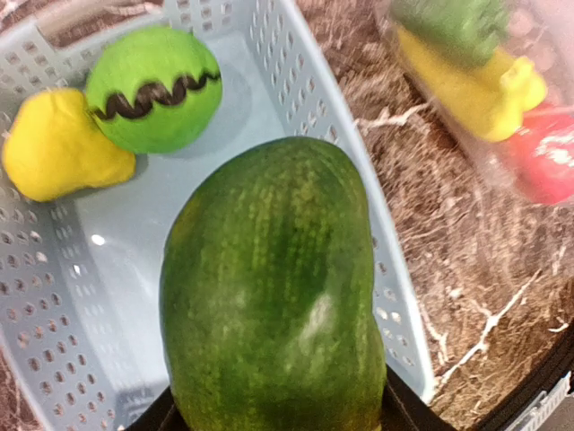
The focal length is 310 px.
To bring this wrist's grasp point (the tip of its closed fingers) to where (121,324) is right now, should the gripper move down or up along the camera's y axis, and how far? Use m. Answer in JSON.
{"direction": "down", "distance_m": 0.022}

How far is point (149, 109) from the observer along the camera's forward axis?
13.6 centimetres

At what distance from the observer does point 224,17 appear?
190 millimetres

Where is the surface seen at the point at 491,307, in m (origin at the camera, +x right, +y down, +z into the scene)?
(0.209, 0.089, 0.244)

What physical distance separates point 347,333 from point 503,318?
0.299 m

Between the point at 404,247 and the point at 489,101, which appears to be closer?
the point at 489,101

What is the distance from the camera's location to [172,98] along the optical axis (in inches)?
5.50

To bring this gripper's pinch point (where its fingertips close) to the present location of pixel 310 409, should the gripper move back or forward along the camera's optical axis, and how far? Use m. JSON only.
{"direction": "back", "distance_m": 0.038}

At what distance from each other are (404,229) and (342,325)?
19.7 centimetres

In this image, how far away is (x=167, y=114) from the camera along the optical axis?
0.143 meters

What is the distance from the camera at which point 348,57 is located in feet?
0.776

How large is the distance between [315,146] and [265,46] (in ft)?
0.512

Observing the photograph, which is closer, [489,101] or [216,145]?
[489,101]

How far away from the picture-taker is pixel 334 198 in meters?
0.062

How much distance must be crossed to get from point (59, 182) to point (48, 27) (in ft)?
0.315

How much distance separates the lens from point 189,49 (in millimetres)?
145

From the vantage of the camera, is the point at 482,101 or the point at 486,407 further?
the point at 486,407

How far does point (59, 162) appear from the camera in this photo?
5.68 inches

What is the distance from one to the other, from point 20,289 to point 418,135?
31.5 centimetres

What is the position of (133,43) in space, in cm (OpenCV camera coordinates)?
(-7.6, -9.0, 13.0)

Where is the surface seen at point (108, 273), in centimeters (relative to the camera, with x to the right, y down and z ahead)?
(-12.0, 4.0, 19.1)

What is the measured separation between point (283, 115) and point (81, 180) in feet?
0.461

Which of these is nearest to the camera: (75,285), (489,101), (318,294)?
(318,294)

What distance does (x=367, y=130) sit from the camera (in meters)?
0.233

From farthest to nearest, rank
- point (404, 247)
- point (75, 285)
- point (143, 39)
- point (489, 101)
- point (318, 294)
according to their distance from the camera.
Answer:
point (404, 247) → point (75, 285) → point (489, 101) → point (143, 39) → point (318, 294)

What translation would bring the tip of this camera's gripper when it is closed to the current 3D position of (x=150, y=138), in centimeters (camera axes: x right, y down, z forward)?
(-7.0, -9.5, 5.6)

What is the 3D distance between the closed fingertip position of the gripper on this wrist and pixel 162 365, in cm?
14.1
